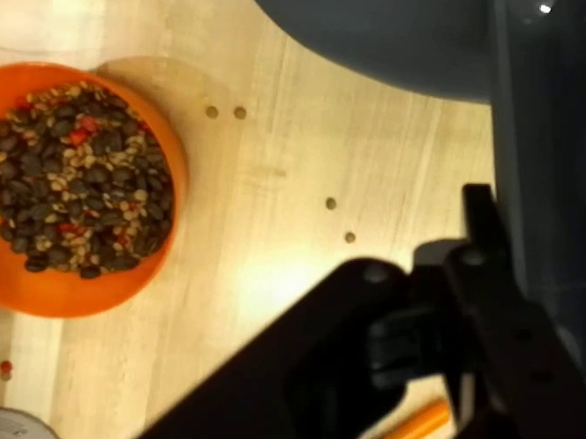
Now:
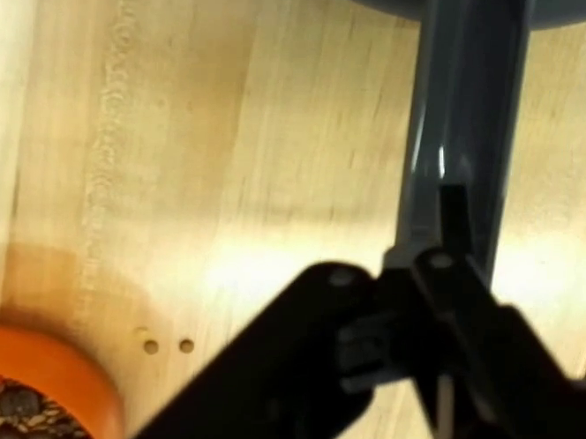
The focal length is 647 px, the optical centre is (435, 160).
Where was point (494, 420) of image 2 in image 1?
on the gripper
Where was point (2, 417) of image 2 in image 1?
[94, 156]
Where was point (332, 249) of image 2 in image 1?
hidden
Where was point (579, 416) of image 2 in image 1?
on the gripper
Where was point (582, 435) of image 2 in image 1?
on the gripper
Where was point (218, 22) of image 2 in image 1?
out of view
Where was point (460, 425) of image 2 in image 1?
on the gripper
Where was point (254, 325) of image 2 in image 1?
on the gripper
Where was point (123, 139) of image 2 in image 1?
out of view
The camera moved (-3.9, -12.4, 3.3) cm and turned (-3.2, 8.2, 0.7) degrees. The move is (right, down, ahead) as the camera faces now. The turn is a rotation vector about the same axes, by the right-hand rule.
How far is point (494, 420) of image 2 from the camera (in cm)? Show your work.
Same point in image 1: it moves with the camera, so can't triangulate
Depth by eye ≈ 7.9 cm
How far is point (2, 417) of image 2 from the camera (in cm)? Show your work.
Same point in image 1: (94, 156)
Lens distortion: small
With the camera's turn undone = (94, 156) rotated by (3.2, -8.2, -0.7) degrees = (-36, 123)
Parallax in y = 123 − 417 = -294 px
Pixels from centre = 123 − 160 = -37 px
Depth = (focal length × move down − pixels from centre × move ahead) / parallax = (647 × (-12.4) − (-37) × 3.3) / (-294) = (-8022.8 − (-122.1)) / (-294) = -7900.7 / (-294) = 26.9 cm
